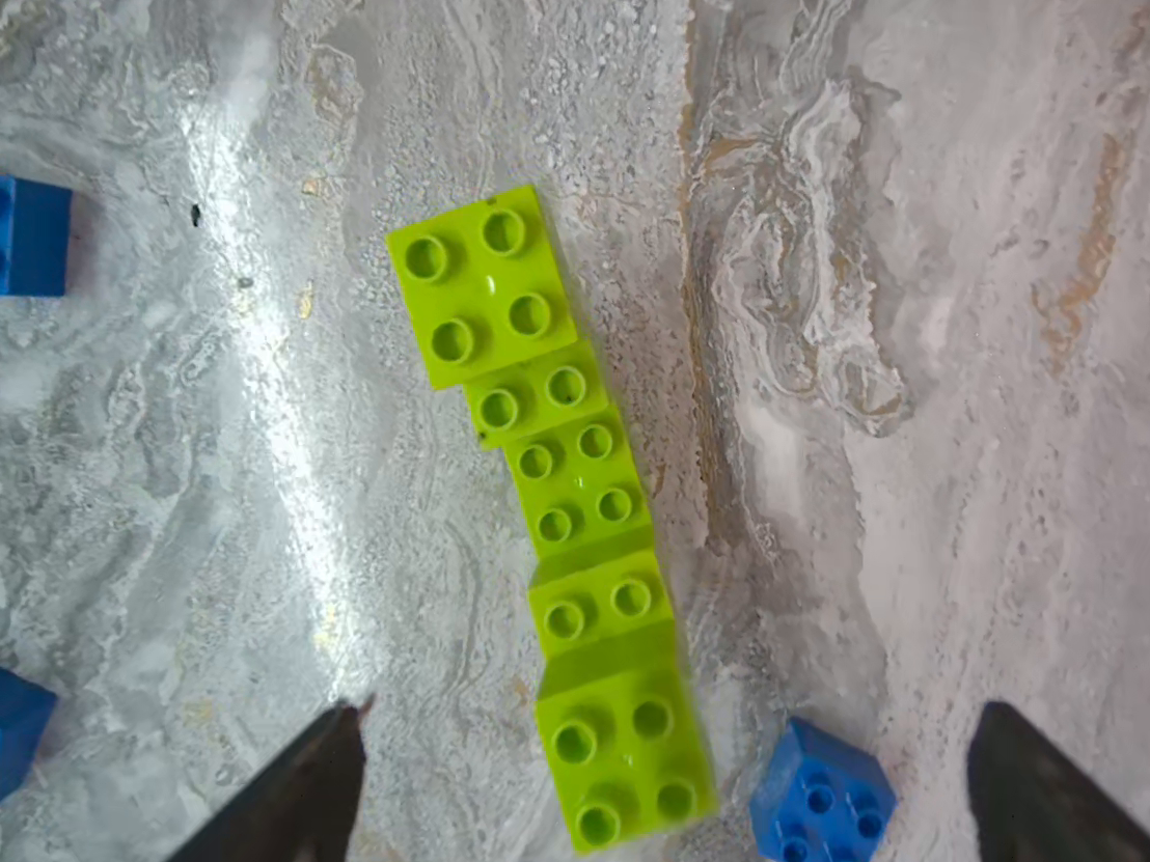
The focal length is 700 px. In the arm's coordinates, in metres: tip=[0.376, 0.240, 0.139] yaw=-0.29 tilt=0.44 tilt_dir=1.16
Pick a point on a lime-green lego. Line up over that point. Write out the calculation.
Lime-green lego: pixel (470, 259)
Where the gripper would land: (642, 572)
Offset right in the image ≈ -0.036 m
Offset up in the image ≈ 0.067 m
Image right, in the arm's axes = (cos(yaw), sin(yaw)) = (cos(-0.29), sin(-0.29)) = (0.958, -0.286)
Image up, in the arm's axes = (-sin(yaw), cos(yaw)) = (0.286, 0.958)
Move = offset right × image right + offset up × image up = -0.036 × (0.958, -0.286) + 0.067 × (0.286, 0.958) = (-0.015, 0.074) m
Goal = tip + move = (0.376, 0.240) + (-0.015, 0.074) = (0.361, 0.314) m
Length of the move = √((-0.015)² + 0.074²) = 0.076 m
Lined up before moving (within 0.02 m)? 0.076 ≥ 0.02, so no
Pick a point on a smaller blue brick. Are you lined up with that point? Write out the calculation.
Smaller blue brick: pixel (823, 804)
Where the gripper would land: (642, 572)
Offset right in the image ≈ 0.055 m
Offset up in the image ≈ -0.075 m
Image right, in the arm's axes = (cos(yaw), sin(yaw)) = (cos(-0.29), sin(-0.29)) = (0.958, -0.286)
Image up, in the arm's axes = (-sin(yaw), cos(yaw)) = (0.286, 0.958)
Move = offset right × image right + offset up × image up = 0.055 × (0.958, -0.286) + (-0.075) × (0.286, 0.958) = (0.031, -0.088) m
Goal = tip + move = (0.376, 0.240) + (0.031, -0.088) = (0.407, 0.152) m
Length of the move = √(0.031² + (-0.088)²) = 0.093 m
Lined up (within 0.02 m)? 0.093 ≥ 0.02, so no
